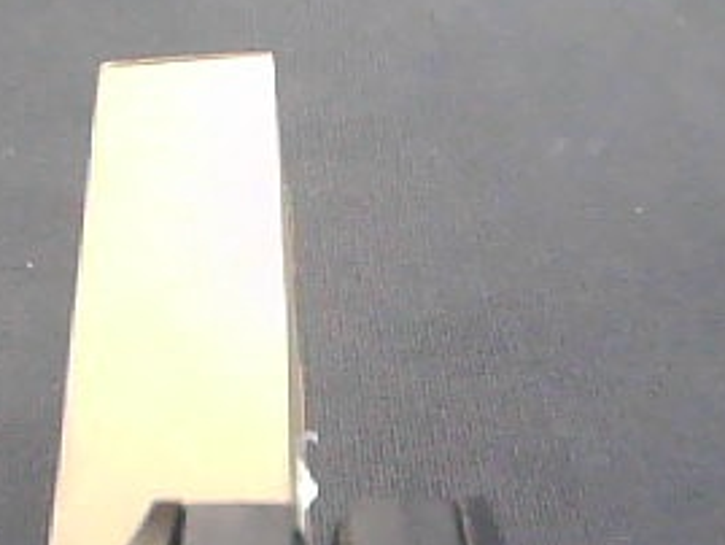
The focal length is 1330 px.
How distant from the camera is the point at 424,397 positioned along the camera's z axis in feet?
1.66

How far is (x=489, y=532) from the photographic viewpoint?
11.1 centimetres

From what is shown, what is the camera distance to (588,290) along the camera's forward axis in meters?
0.55

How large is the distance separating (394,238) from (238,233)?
242 mm

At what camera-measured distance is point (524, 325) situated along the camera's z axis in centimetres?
53.4

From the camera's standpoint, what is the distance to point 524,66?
65.5cm

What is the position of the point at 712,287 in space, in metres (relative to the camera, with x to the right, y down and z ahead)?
(0.143, 0.006, 0.555)

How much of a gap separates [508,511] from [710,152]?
22.4cm

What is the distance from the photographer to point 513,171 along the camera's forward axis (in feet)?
1.96

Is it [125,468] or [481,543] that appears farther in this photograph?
[125,468]

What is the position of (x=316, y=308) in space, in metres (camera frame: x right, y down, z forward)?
(-0.017, 0.015, 0.532)

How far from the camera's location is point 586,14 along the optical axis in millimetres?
688

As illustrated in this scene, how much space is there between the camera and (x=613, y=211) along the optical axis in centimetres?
58.4

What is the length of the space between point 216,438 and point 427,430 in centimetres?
21.3

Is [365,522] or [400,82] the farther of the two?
[400,82]

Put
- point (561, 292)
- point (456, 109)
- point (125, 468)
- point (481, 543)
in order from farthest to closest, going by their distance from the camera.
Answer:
point (456, 109) → point (561, 292) → point (125, 468) → point (481, 543)

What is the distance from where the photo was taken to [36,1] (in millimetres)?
673

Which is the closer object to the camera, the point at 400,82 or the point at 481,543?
the point at 481,543

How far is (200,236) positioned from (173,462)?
0.202 feet

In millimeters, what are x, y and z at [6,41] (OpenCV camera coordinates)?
(-175, -114, 648)

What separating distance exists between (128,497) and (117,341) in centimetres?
4.8

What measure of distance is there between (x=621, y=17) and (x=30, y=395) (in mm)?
365

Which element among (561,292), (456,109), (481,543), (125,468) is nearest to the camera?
(481,543)
